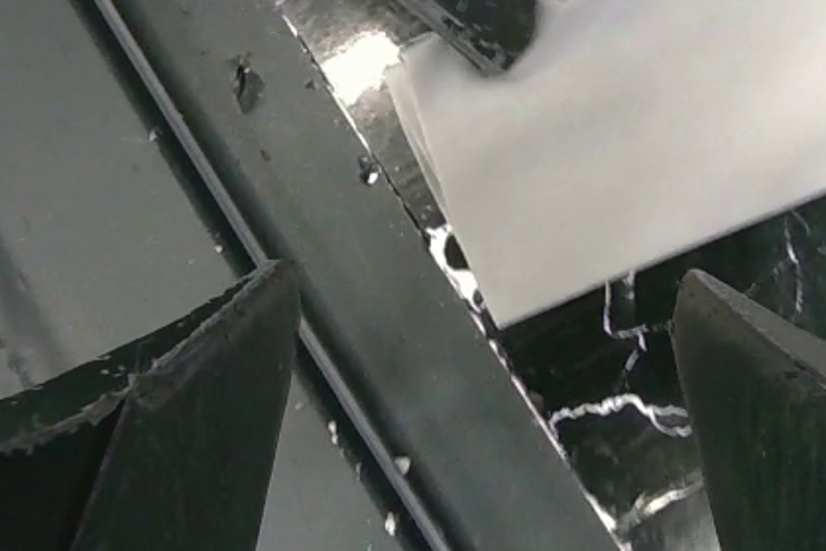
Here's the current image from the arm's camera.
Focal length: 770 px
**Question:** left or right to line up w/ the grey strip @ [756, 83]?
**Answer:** right

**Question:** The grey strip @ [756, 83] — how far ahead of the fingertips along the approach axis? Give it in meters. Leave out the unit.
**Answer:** 0.054

